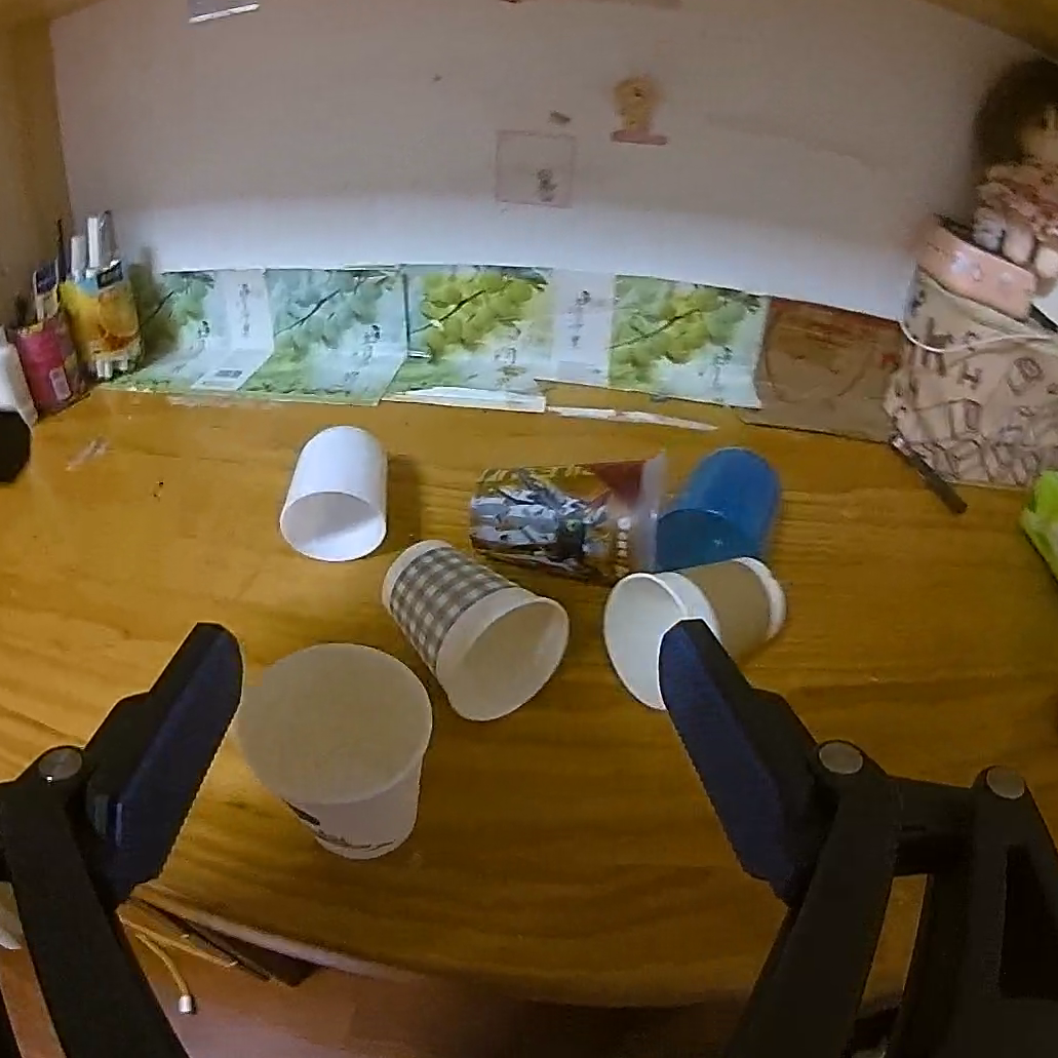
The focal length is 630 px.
1. If the image were rotated by four quarter turns, would the white cup at (337, 494) sit on the left or right?
[a] left [b] right
a
2. If a depth map placed the white cup at (337, 494) at the distance where the dark logo really is, would the mapped distance for the white cup at (337, 494) be too high or too low?
[a] too high [b] too low
b
3. Would the blue cup at (721, 519) need a longer hook than the dark logo to pull it in to the camera?
[a] no [b] yes
b
4. If the white cup at (337, 494) were pushed a little toward the right edge of the frame, would it get farther from the centre?
[a] yes [b] no
b
5. Which side of the frame, left or right, holds the dark logo?
[a] right [b] left
b
6. Is the dark logo's center x pixel coordinate less than the brown paper cup at (736, 601)'s?
[a] yes [b] no
a
